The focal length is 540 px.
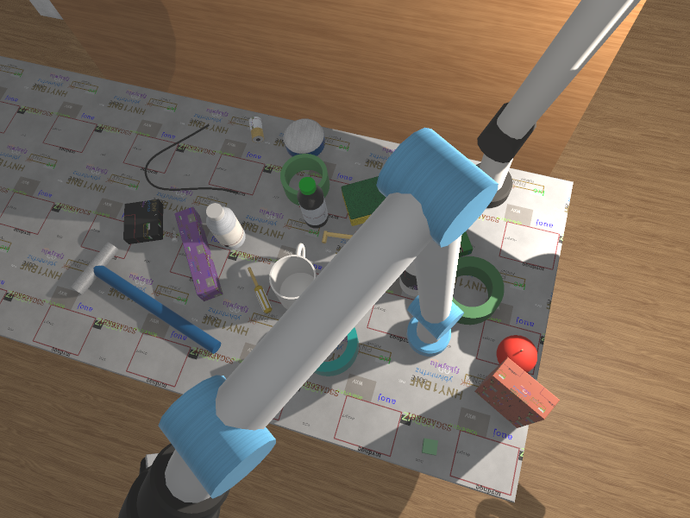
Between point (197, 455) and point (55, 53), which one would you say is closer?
point (197, 455)

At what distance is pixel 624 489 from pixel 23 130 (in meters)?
1.81

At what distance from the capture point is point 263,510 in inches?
62.28

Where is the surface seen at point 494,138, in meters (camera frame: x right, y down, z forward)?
(0.241, -0.194, 0.870)

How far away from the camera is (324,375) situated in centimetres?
97.1

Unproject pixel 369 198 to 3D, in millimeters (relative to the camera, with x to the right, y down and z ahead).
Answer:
(48, -118, 1053)

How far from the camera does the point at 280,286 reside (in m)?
1.03

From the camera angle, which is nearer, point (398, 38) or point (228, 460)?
point (228, 460)

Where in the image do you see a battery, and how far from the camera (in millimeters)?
(256, 129), 1143 millimeters

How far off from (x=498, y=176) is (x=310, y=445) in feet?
3.42

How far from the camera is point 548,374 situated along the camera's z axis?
1.66 m

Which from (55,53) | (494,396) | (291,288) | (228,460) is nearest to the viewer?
(228,460)

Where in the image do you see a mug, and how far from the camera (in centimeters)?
(291, 276), 104.1 centimeters

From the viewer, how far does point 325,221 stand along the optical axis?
1071 mm

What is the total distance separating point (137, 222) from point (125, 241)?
1.76 inches

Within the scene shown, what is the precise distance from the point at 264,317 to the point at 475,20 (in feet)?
2.33

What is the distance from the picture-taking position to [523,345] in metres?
0.91

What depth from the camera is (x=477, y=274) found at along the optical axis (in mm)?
1000

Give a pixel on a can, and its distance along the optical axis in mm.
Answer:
[304,137], 1116 mm

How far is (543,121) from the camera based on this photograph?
1.27m

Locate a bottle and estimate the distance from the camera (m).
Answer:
(312, 203), 0.984 m
